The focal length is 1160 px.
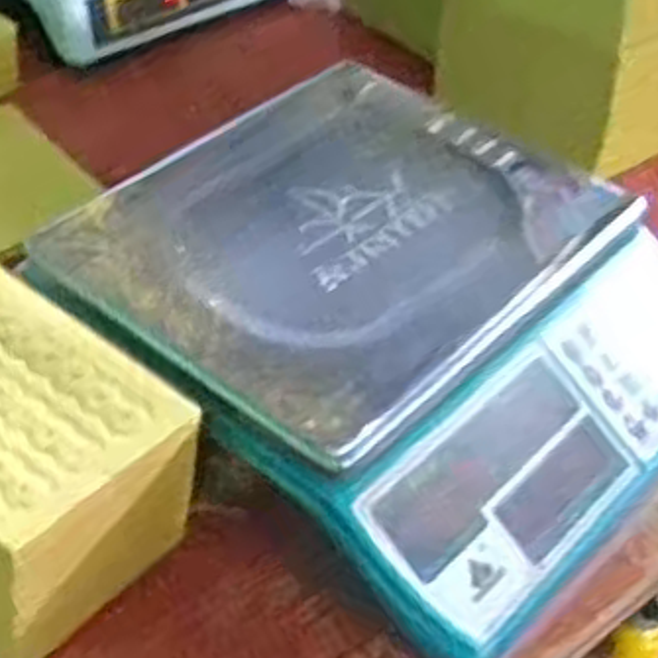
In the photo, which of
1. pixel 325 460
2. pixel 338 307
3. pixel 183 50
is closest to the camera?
pixel 325 460

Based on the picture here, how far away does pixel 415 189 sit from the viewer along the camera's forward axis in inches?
26.84

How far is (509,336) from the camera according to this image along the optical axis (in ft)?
2.085

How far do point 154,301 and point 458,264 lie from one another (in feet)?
0.565

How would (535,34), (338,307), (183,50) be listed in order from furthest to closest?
1. (183,50)
2. (535,34)
3. (338,307)

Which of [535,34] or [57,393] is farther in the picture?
[535,34]

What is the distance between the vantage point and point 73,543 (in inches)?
20.02

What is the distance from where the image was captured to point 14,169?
807 mm

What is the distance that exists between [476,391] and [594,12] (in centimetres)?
35.8

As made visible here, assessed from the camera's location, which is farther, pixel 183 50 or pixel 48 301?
pixel 183 50

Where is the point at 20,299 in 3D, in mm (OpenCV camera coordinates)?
(-158, -15, 583)

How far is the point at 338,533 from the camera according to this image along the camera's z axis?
0.545 m

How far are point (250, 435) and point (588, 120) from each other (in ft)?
1.483

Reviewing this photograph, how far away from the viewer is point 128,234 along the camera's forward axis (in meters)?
0.625

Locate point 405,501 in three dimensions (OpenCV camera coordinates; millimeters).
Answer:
(34, 80, 552)

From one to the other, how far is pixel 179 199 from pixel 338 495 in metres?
0.203

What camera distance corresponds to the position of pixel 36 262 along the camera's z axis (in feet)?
2.013

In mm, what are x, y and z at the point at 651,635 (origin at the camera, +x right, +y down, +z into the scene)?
(304, 291, 1175)

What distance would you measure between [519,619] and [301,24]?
2.091ft

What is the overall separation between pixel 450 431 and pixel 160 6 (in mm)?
514

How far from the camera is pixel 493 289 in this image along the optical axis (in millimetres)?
644

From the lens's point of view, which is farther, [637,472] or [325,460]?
[637,472]

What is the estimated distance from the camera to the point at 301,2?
1.062 metres
